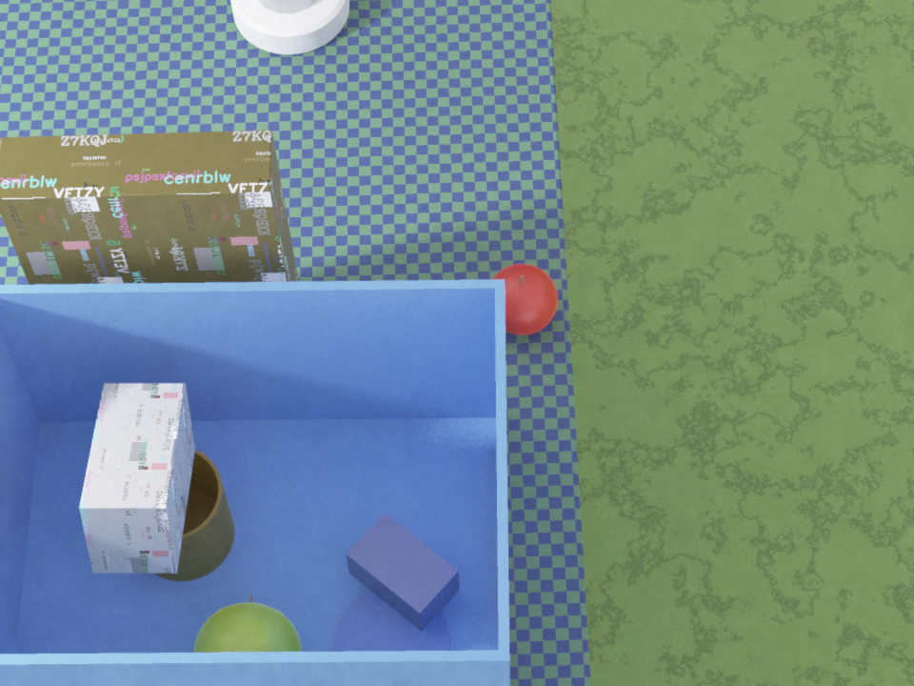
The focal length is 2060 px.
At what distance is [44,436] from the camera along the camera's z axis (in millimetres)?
1731

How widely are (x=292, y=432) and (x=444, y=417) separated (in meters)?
0.13

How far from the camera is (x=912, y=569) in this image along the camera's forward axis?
7.784 ft

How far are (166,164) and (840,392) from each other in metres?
1.21

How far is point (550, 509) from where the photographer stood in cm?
169.3

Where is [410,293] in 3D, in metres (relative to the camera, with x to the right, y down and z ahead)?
(-0.035, -0.037, 1.548)

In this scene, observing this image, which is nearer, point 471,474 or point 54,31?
point 471,474

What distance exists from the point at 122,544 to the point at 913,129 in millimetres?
1483

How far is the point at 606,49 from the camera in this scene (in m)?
2.73

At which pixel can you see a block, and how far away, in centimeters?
(403, 572), 161.8 centimeters

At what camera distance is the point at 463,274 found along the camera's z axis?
1.80m

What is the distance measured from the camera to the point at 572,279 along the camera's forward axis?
8.421 ft

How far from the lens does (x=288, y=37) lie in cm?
189.2

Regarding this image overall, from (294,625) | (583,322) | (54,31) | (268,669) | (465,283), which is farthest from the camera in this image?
(583,322)

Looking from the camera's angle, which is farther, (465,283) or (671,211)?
(671,211)

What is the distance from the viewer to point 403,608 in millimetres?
1625

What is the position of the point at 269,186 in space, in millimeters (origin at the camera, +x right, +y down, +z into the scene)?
(-135, -113, 1487)

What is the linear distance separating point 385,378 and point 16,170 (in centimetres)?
34.9
